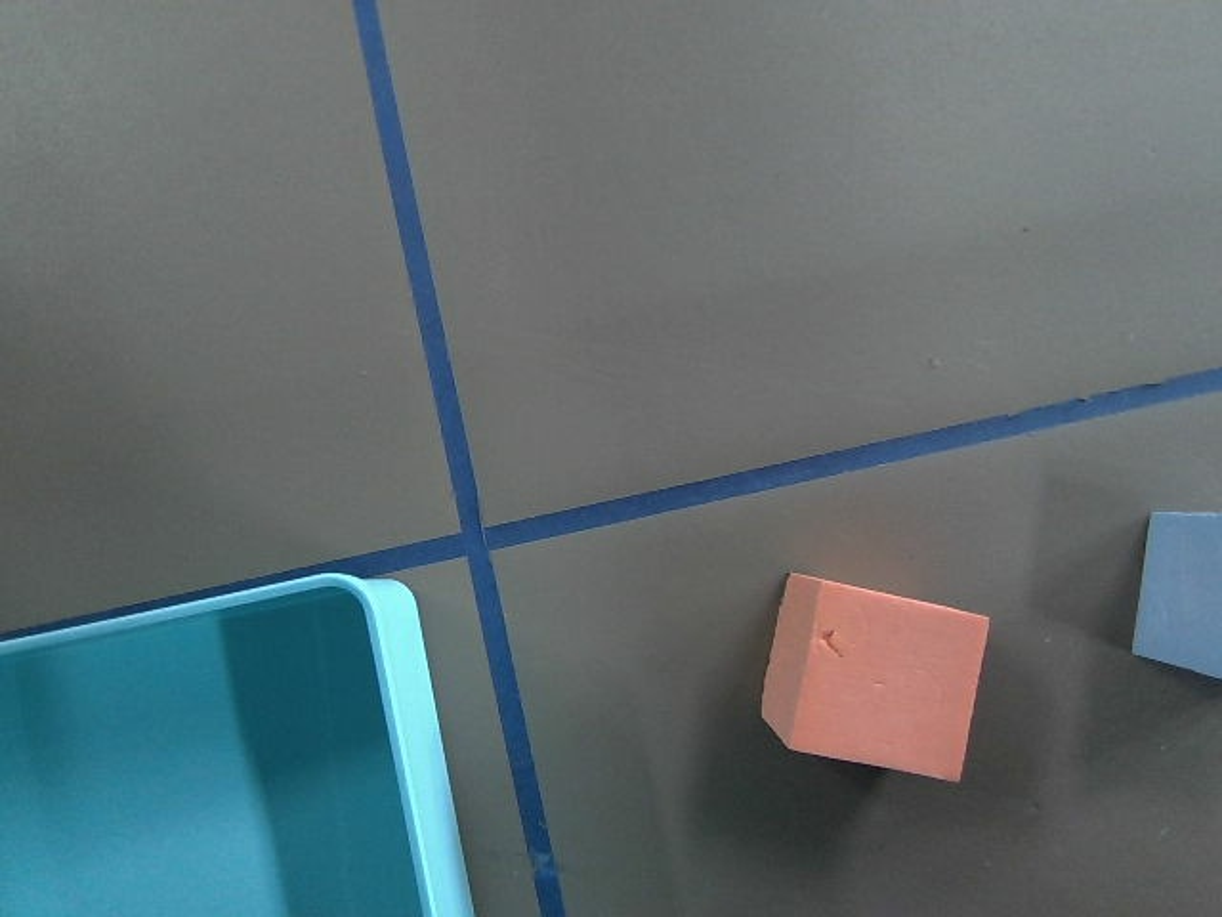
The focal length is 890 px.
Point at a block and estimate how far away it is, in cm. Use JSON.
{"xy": [871, 679], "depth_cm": 31.5}
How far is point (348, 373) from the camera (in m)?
0.373
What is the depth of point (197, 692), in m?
0.363
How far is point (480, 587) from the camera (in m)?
0.371
